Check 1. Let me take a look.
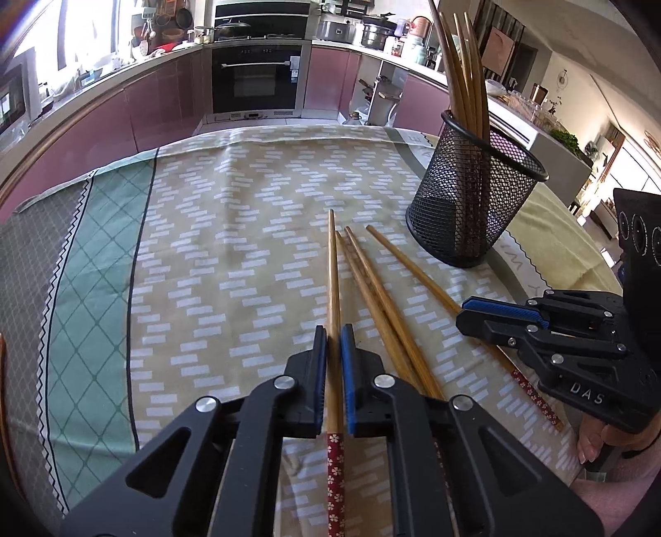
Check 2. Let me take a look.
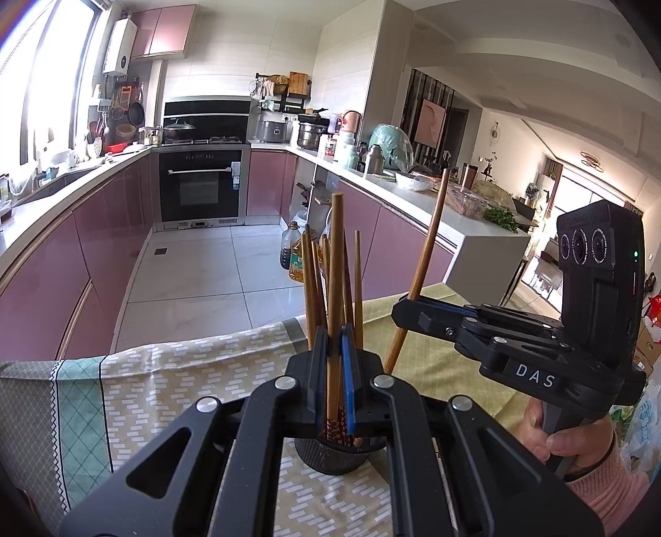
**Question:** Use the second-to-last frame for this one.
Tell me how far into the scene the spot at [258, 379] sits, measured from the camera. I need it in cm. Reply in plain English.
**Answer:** The z-distance from the camera to the spot at [258, 379] is 11.5 cm.

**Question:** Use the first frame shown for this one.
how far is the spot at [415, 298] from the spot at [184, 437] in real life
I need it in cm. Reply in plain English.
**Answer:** The distance from the spot at [184, 437] to the spot at [415, 298] is 14.9 cm.

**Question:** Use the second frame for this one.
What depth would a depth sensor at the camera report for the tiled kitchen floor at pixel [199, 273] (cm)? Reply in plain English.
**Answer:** The depth of the tiled kitchen floor at pixel [199, 273] is 160.6 cm.

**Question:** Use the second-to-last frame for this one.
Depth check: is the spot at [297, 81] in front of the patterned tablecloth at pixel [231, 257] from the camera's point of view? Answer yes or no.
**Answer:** No

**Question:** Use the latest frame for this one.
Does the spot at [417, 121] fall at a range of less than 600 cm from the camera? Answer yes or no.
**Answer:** Yes

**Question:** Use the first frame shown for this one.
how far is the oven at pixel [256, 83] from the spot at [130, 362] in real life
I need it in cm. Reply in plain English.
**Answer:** Taking depth into account, the spot at [130, 362] and the oven at pixel [256, 83] are 234.6 cm apart.

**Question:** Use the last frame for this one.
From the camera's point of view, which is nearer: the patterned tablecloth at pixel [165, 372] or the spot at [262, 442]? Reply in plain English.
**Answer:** The nearer to the camera, of the patterned tablecloth at pixel [165, 372] and the spot at [262, 442], is the spot at [262, 442].

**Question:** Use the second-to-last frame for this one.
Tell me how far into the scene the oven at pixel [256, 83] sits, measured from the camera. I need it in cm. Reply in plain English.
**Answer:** The oven at pixel [256, 83] sits 169.5 cm from the camera.

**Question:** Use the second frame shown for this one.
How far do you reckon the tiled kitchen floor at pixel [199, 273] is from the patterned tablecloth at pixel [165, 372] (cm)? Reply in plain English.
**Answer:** The estimated distance from the patterned tablecloth at pixel [165, 372] to the tiled kitchen floor at pixel [199, 273] is 155.3 cm.

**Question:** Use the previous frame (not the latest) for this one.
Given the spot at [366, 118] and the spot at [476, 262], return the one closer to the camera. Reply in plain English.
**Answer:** Between the spot at [476, 262] and the spot at [366, 118], the nearer to the camera turns out to be the spot at [476, 262].

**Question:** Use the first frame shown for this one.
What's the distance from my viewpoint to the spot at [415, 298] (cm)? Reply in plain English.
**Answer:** From the lens, the spot at [415, 298] is about 16.0 cm away.

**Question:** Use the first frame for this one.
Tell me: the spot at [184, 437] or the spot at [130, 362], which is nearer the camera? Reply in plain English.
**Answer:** In the comparison between the spot at [184, 437] and the spot at [130, 362], the closer to the camera is the spot at [184, 437].

